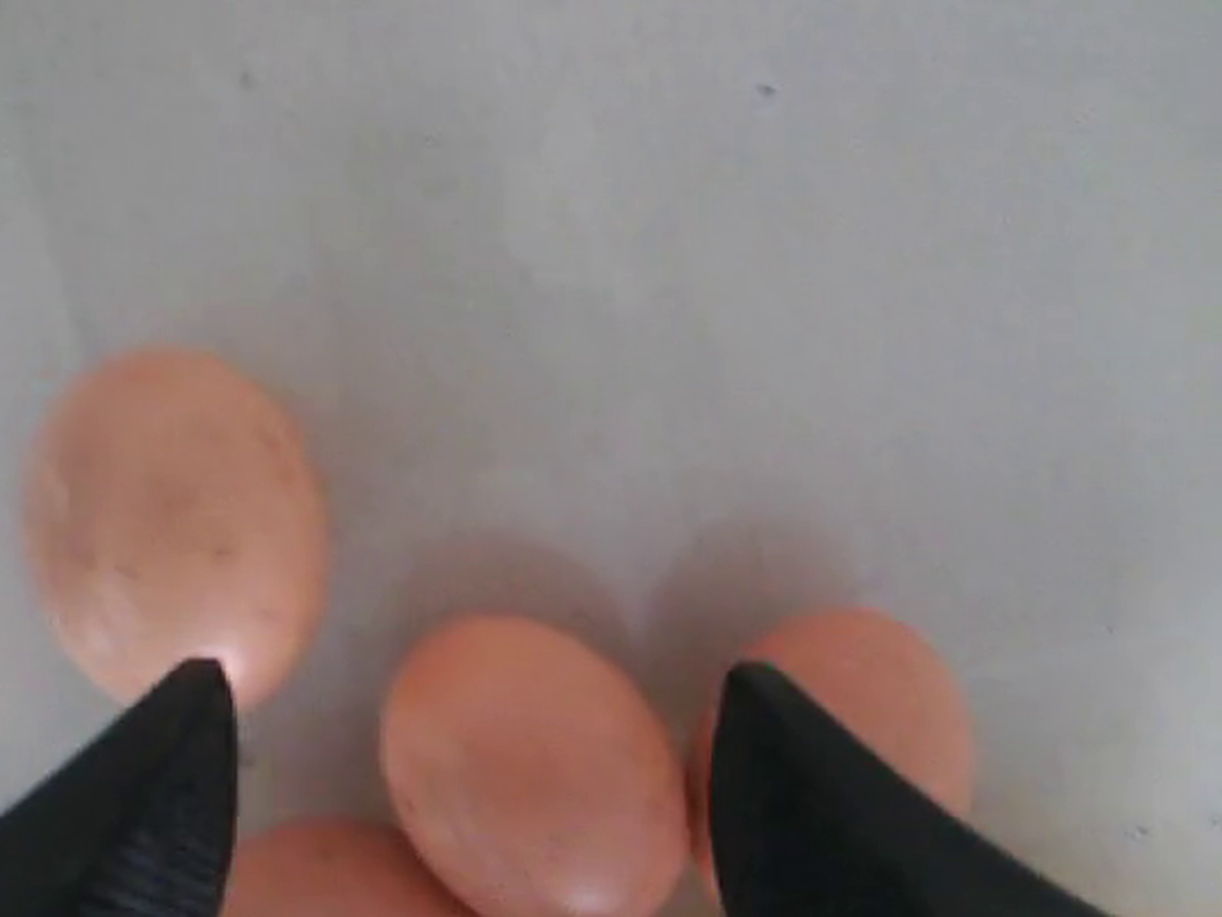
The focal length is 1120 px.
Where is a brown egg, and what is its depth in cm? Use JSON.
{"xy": [530, 763], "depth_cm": 16.5}
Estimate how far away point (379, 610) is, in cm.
19.9
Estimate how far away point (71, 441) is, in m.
0.152
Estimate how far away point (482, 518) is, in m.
0.197
